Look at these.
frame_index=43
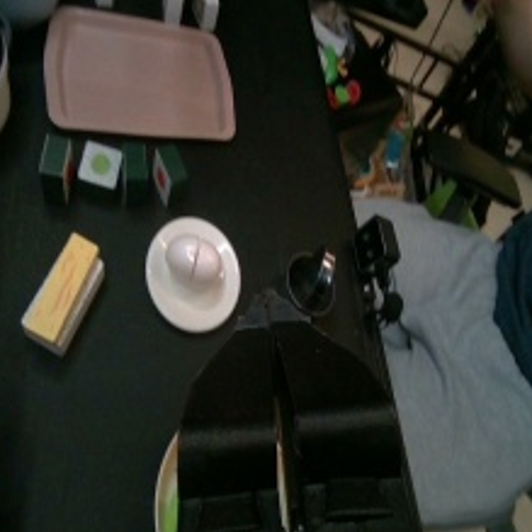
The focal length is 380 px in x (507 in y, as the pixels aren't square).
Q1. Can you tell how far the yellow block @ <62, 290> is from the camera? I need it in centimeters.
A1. 30.6 centimetres

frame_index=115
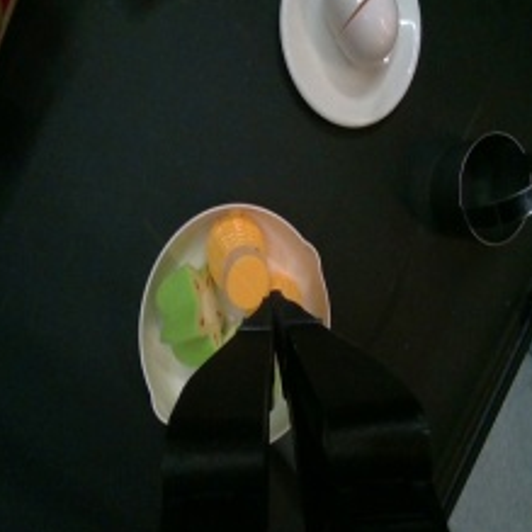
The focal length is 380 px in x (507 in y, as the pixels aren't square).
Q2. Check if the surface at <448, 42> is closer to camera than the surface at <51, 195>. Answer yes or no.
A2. No

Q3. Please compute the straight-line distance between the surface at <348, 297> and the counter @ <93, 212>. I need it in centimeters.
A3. 17.5 centimetres

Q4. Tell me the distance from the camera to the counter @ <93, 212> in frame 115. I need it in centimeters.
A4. 23.7 centimetres

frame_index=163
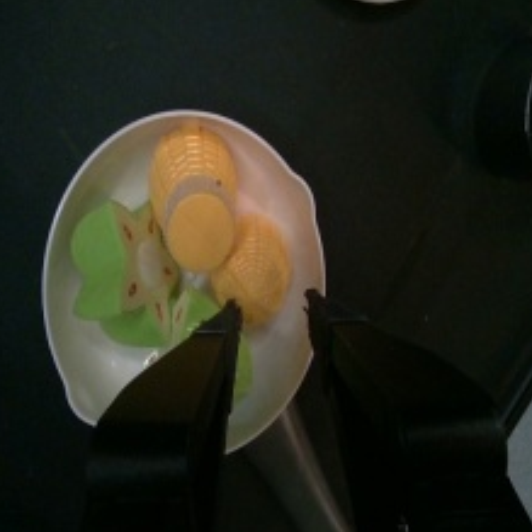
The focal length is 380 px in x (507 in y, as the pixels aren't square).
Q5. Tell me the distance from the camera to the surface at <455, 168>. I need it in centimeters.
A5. 20.1 centimetres

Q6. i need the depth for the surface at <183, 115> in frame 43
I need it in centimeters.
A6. 45.6 centimetres

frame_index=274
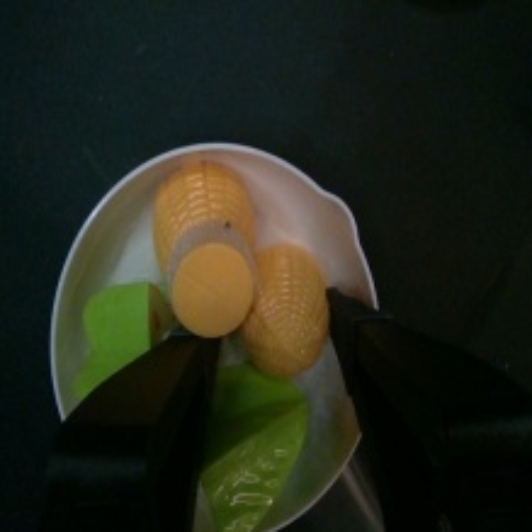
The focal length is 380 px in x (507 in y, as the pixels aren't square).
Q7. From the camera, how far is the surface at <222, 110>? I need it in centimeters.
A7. 14.2 centimetres

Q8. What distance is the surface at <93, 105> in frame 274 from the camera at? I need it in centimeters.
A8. 13.8 centimetres

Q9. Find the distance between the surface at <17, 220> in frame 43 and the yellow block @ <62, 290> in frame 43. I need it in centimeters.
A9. 8.5 centimetres

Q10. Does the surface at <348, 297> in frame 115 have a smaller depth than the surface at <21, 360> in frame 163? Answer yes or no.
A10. No

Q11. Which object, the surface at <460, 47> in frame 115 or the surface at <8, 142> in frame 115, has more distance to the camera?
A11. The surface at <460, 47> in frame 115

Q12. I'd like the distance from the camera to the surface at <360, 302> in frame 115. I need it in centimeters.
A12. 27.1 centimetres

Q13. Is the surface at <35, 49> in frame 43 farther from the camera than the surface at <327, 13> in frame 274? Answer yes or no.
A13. Yes

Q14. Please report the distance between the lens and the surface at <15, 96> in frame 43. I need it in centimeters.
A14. 38.7 centimetres

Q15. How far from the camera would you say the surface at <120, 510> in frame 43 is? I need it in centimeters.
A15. 29.3 centimetres

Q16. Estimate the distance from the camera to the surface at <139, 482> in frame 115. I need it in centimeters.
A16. 25.8 centimetres

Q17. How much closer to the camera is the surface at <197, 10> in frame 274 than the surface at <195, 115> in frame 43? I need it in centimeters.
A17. 32.9 centimetres

